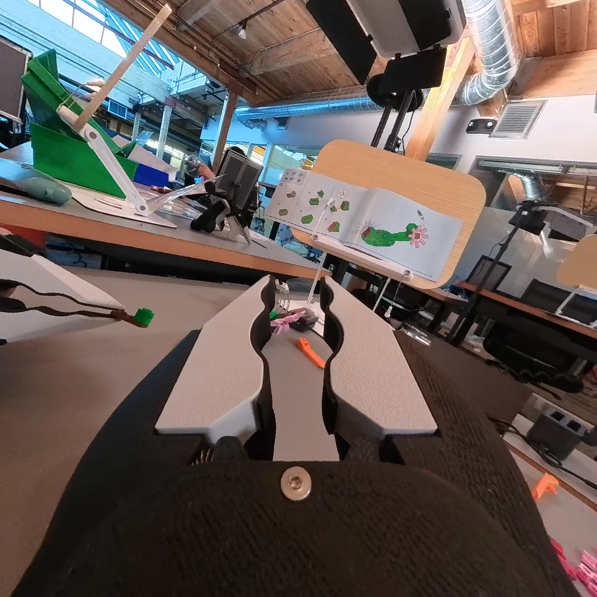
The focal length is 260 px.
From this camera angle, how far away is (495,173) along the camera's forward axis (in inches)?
139.57

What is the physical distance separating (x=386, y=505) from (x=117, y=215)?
1.922ft

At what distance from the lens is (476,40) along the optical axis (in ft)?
6.967

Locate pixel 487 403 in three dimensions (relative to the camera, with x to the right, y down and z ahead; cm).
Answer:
(33.9, 18.8, 46.8)

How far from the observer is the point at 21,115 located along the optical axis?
1.279m

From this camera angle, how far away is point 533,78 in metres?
3.007

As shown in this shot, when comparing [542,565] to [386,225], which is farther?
[386,225]

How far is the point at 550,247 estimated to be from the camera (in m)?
3.017

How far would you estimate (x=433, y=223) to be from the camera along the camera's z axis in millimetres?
502

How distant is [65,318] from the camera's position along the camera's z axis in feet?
0.613

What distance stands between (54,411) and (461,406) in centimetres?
25.8

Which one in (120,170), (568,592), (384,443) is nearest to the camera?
(568,592)

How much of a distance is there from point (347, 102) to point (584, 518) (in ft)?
15.273

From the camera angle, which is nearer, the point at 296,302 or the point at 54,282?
the point at 54,282

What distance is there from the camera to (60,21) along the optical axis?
4608 millimetres

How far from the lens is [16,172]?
0.440 m

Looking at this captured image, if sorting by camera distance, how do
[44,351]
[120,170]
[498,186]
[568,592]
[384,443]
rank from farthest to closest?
[498,186], [120,170], [44,351], [384,443], [568,592]

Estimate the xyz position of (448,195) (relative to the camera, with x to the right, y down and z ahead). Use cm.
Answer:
(28.8, -19.6, 50.4)

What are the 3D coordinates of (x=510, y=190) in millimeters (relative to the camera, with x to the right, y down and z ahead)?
(2906, -1478, 3605)

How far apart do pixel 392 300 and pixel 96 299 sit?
2.269 meters

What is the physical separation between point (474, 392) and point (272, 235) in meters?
3.101

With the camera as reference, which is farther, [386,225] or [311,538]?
[386,225]

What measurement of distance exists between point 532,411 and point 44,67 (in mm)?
3282
